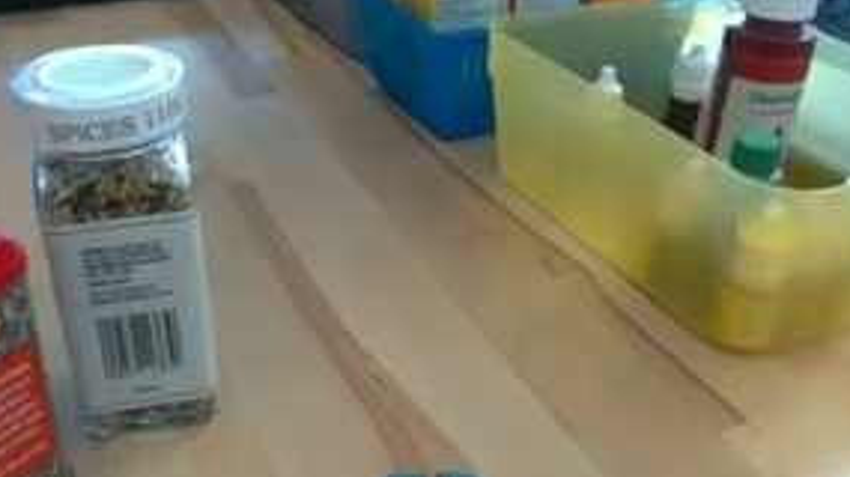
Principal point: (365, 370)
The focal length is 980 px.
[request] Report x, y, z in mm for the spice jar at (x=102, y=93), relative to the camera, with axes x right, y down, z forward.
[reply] (-64, -68, 242)
